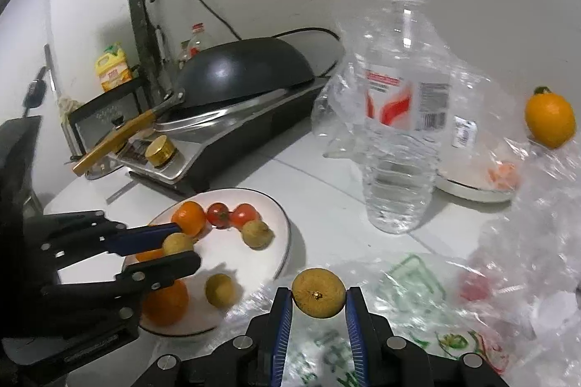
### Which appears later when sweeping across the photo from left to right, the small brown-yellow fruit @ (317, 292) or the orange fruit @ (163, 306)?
The small brown-yellow fruit

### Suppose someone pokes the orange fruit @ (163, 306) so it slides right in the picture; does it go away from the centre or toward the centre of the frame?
Toward the centre

